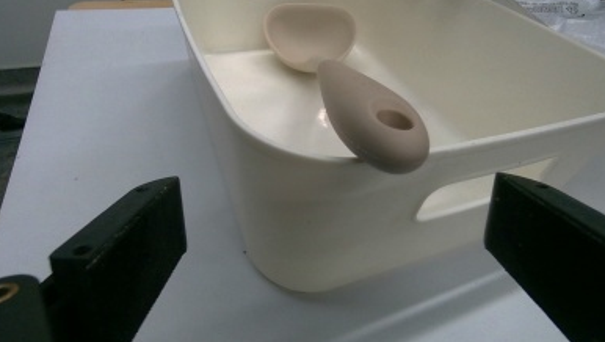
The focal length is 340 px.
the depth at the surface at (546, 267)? The estimated depth of the surface at (546, 267) from the camera is 0.075 metres.
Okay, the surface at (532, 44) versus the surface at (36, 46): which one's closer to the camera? From the camera's viewpoint, the closer of the surface at (532, 44) and the surface at (36, 46) is the surface at (532, 44).
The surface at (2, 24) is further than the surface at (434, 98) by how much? Taking the surface at (434, 98) as the reference, the surface at (2, 24) is farther away by 0.871 metres.
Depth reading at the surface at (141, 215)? The depth at the surface at (141, 215) is 0.074 metres.
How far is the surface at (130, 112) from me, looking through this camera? The camera is separated from the surface at (130, 112) by 0.254 metres.
